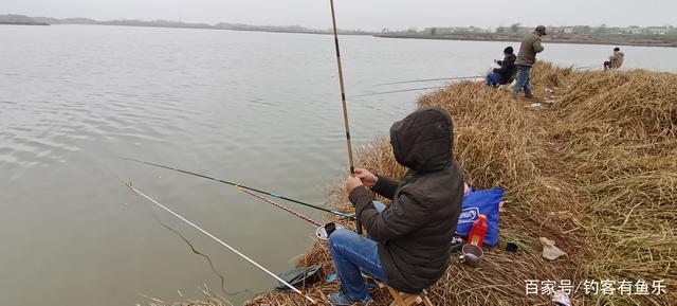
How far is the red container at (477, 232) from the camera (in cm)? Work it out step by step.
Endpoints: (485, 215), (473, 245)
True size ≈ 32.4 cm
Apparent size = √((485 − 473)² + (245 − 215)²) = 32 px
Focal length ≈ 370 px
Distance = focal length × true size / apparent size = 370 × 32.4 / 32 = 374.6 cm
